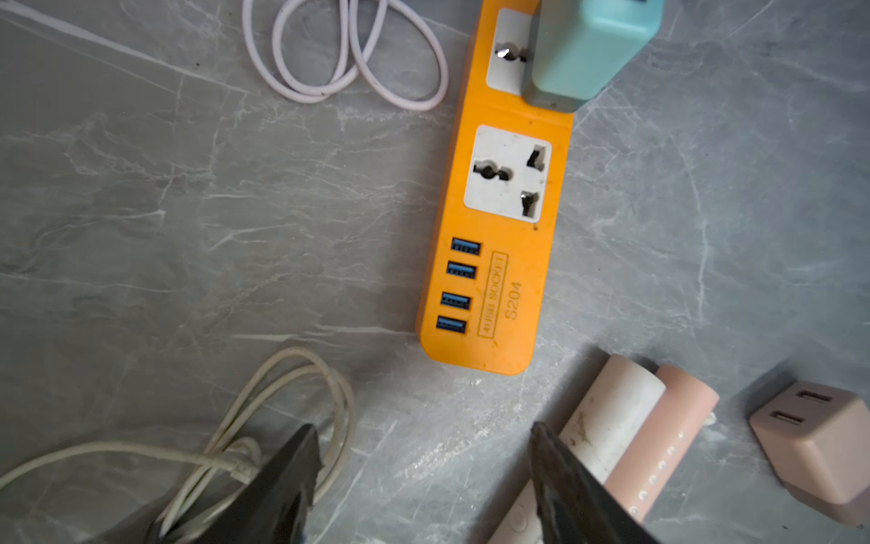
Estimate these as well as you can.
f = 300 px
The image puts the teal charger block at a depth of 94 millimeters.
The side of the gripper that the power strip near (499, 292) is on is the right.
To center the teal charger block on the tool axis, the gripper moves 51 millimeters to the right and 102 millimeters up.
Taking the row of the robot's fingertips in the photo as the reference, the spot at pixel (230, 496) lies below it.
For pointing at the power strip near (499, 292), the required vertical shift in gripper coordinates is up.
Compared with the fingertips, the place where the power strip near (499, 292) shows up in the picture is higher.
